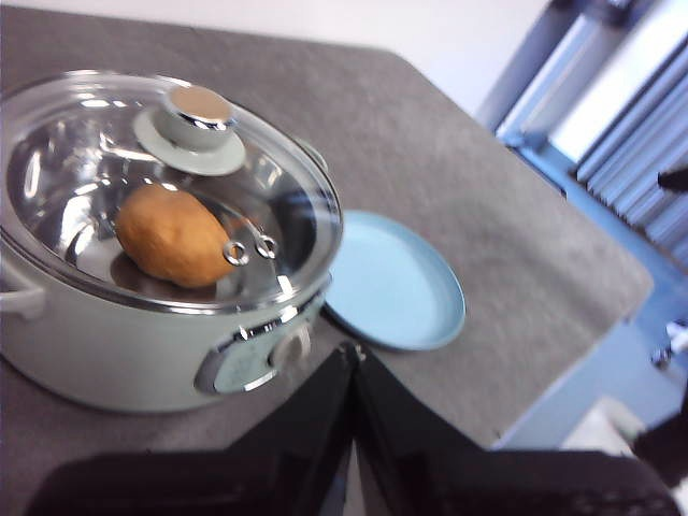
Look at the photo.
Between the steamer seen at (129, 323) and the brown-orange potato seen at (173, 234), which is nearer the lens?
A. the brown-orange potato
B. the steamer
B.
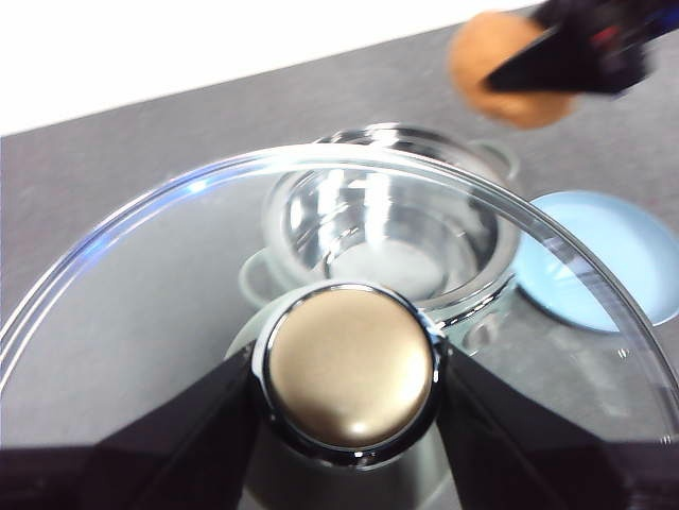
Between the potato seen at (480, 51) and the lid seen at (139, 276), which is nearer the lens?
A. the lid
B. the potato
B.
